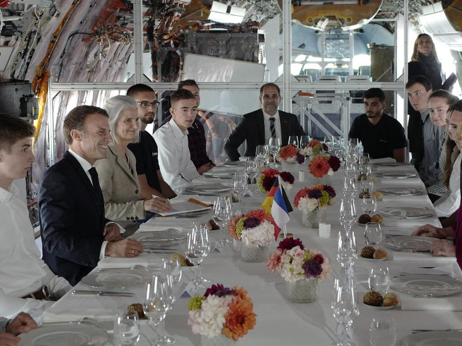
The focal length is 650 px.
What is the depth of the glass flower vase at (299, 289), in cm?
228.5
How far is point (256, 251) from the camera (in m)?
2.770
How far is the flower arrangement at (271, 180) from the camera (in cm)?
400.8
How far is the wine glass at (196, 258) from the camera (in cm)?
246.1
